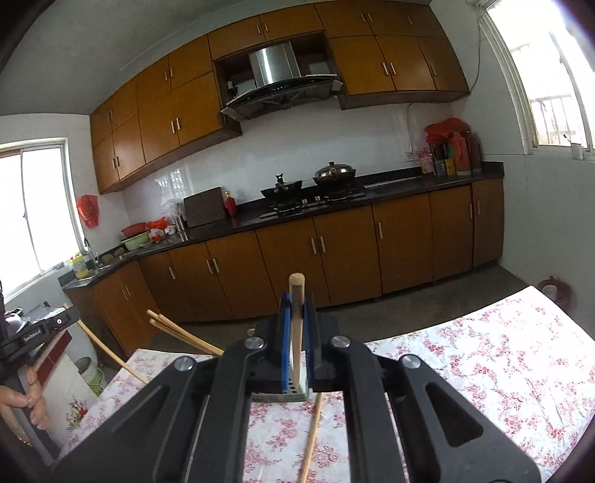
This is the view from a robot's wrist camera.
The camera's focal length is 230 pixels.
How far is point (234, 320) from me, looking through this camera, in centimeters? 175.2 centimeters
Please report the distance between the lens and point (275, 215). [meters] 1.502 meters
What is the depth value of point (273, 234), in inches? 56.5 inches
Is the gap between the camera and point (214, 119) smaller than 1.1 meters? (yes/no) no
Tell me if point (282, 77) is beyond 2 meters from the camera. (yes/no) no
